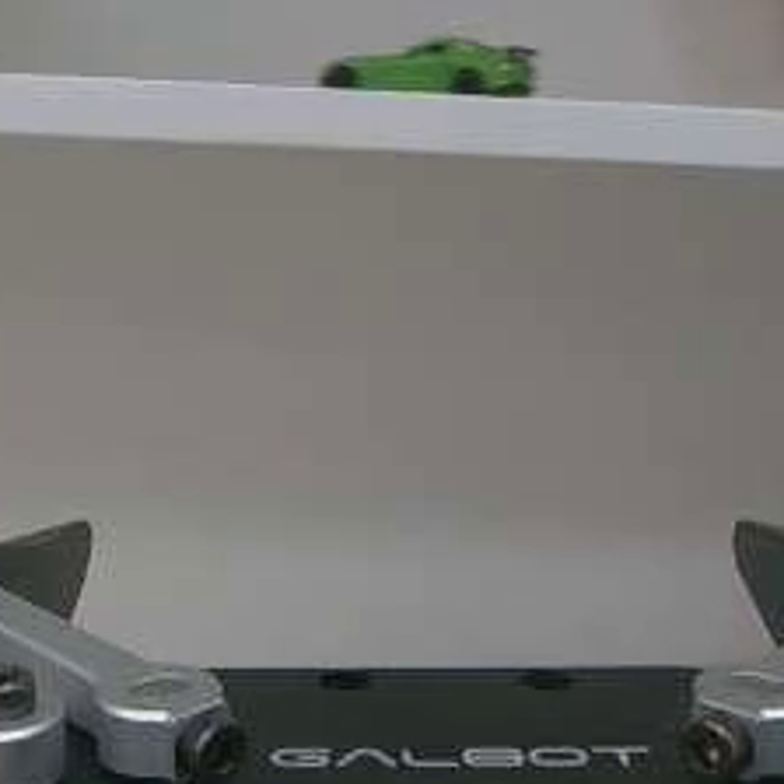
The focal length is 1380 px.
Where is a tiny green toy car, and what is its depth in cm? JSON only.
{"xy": [446, 64], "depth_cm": 50.5}
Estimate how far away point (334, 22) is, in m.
0.66
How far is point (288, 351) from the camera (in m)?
0.67
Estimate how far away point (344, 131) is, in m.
0.42
